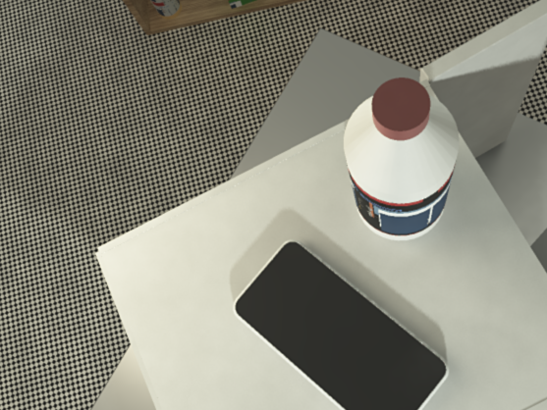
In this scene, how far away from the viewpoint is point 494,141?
2.510ft

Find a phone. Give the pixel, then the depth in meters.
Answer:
[341, 341], 0.463 meters

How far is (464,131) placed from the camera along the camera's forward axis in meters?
0.674

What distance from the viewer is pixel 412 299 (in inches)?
18.49

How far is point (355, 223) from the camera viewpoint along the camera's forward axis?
0.493 m

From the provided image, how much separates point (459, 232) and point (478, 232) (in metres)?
0.014

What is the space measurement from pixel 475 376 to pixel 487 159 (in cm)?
39.9

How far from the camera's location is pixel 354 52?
858 millimetres

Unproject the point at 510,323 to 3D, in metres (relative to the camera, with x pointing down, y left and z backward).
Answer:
(0.083, -0.166, -0.453)

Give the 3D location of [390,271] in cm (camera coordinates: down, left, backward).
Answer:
(4.9, -8.6, -47.8)

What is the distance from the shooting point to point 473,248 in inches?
18.56

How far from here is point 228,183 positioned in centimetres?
52.0

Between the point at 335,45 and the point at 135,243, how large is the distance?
0.462 meters

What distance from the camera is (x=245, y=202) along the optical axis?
0.514 metres

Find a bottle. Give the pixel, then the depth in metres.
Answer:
(401, 159), 0.355 metres
